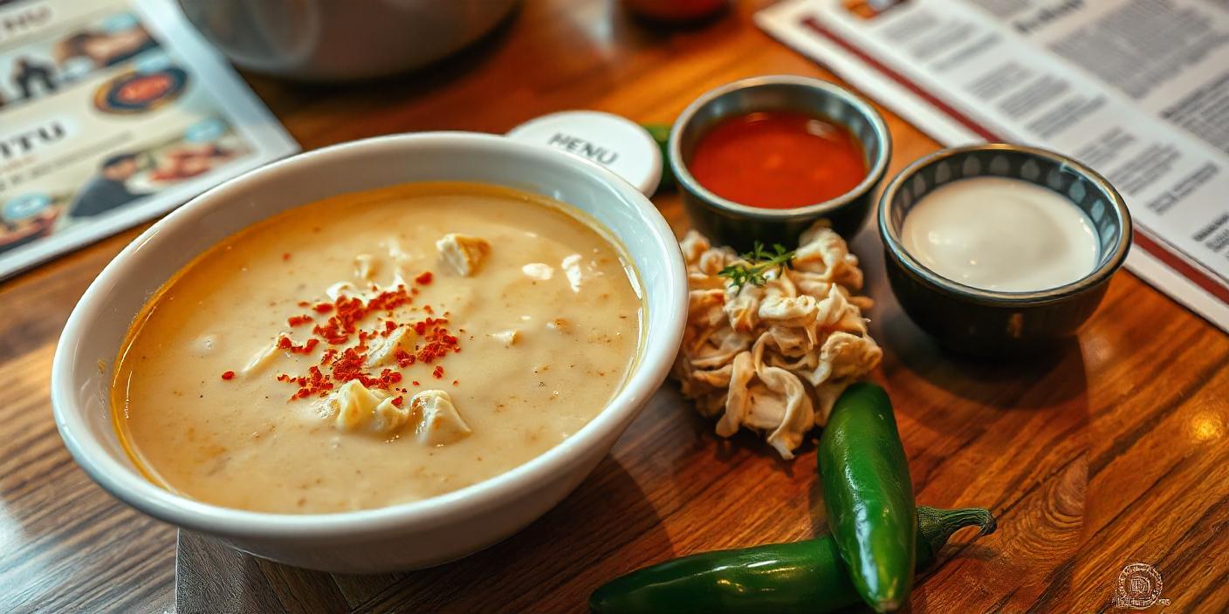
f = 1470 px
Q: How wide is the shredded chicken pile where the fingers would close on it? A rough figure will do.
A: 6 centimetres
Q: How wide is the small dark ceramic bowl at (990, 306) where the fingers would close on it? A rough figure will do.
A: 7 centimetres
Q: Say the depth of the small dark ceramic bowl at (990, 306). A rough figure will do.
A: 42 centimetres
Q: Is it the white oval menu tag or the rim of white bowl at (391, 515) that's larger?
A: The rim of white bowl
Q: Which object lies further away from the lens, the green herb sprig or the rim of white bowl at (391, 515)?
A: The green herb sprig
